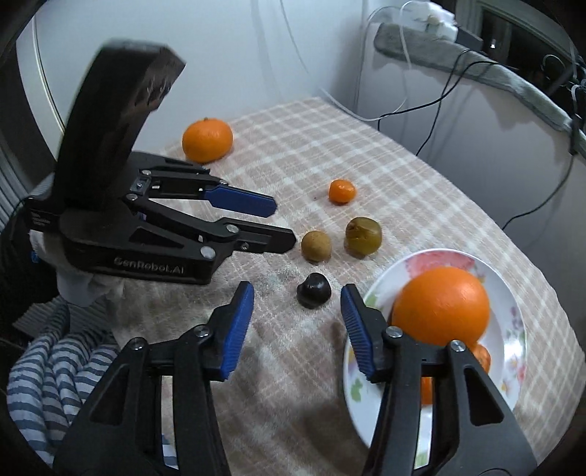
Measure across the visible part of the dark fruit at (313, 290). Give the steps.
Actual size ≈ 2.3 cm
Edge pixels: (304, 281), (325, 303)
Size in pixels = √((325 - 304)² + (303 - 281)²) = 30 px
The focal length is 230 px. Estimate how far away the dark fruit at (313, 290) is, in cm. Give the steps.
Depth = focal length × actual size / size in pixels = 230 × 2.3 / 30 = 17.6 cm
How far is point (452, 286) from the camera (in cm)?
11.0
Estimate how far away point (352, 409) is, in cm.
9.7
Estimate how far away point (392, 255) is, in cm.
19.9
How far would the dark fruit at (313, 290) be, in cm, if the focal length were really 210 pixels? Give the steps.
Depth = focal length × actual size / size in pixels = 210 × 2.3 / 30 = 16.1 cm
